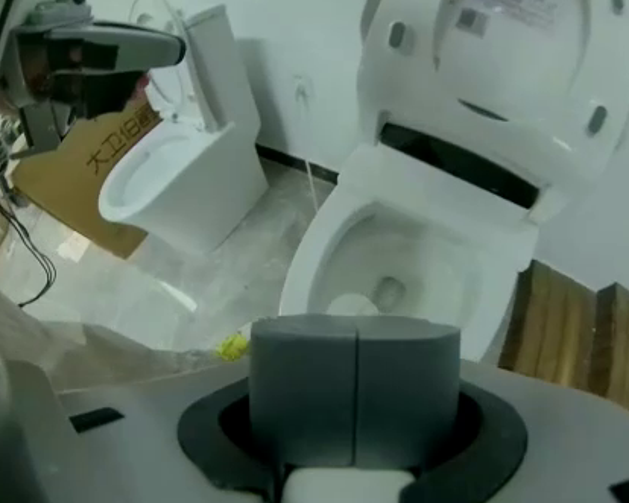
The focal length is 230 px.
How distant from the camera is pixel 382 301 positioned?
60.0cm

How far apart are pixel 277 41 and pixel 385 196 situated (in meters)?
0.581

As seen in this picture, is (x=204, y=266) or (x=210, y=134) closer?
(x=210, y=134)

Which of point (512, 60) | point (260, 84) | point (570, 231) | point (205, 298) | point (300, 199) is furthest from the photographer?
point (300, 199)

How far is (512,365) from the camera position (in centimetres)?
50.7

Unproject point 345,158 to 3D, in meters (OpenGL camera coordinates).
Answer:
(0.109, 0.346, -0.812)

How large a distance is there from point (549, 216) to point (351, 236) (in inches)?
15.60

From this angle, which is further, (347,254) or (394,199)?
(347,254)

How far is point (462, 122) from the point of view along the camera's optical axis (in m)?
0.262

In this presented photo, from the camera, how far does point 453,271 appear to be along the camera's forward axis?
0.461 metres

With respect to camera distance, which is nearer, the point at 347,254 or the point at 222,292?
the point at 347,254

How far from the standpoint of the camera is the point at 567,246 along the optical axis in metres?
0.479

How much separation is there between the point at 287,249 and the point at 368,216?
47.4 cm

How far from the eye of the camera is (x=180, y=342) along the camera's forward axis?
812mm

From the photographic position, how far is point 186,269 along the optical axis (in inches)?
36.69

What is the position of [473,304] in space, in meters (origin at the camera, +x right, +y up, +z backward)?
(0.285, -0.102, -0.354)

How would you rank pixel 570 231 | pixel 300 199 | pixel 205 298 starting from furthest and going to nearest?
pixel 300 199 → pixel 205 298 → pixel 570 231

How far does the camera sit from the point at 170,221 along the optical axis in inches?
27.40

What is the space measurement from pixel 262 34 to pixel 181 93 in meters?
0.294

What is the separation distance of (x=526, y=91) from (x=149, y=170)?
109.3 centimetres

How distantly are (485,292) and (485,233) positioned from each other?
10.9cm

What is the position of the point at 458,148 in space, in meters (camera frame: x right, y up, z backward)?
(0.236, 0.174, -0.316)

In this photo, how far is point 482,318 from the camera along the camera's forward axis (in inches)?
12.65
